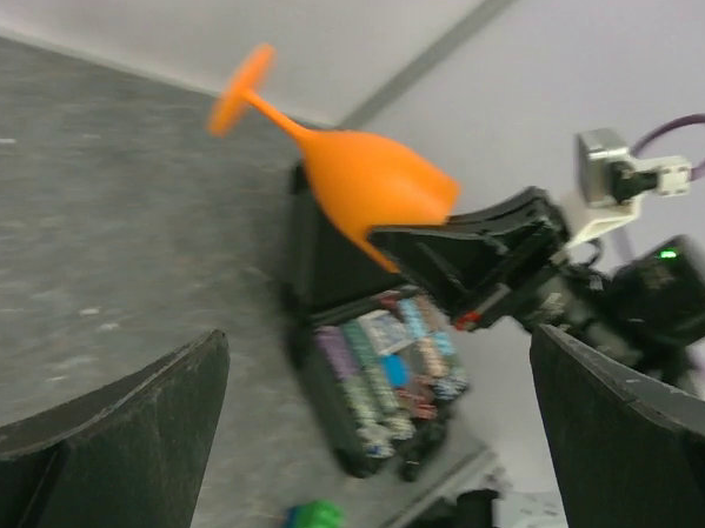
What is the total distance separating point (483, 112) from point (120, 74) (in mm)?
605

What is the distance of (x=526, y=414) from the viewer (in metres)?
0.904

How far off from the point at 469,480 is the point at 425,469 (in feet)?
0.460

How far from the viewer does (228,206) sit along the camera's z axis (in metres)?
0.746

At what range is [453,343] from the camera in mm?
989

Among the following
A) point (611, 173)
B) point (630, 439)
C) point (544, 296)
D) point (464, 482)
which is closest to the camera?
point (630, 439)

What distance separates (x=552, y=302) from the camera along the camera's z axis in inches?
13.28

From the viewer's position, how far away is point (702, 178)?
72.8cm

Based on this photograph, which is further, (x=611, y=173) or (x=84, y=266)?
(x=84, y=266)

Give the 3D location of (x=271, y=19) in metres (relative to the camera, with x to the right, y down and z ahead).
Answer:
(-0.121, -0.369, 0.780)

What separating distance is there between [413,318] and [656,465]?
769 mm

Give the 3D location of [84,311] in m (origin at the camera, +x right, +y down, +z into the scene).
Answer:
(-0.269, 0.048, 0.528)

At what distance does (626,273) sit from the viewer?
1.093ft

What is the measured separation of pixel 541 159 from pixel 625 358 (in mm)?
606

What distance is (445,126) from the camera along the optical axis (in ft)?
3.254

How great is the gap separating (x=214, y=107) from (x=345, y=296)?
369 millimetres

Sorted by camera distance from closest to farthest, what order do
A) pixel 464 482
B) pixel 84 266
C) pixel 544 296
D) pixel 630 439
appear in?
pixel 630 439, pixel 544 296, pixel 84 266, pixel 464 482

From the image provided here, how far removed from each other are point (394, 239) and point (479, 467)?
68.8 centimetres

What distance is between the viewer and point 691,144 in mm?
737

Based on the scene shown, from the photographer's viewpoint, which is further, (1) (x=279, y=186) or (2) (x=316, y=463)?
(1) (x=279, y=186)

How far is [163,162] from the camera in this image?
696 mm

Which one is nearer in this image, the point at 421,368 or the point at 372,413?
the point at 372,413

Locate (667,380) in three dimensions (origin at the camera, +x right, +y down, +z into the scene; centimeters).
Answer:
(22.7, 8.4, 34.6)
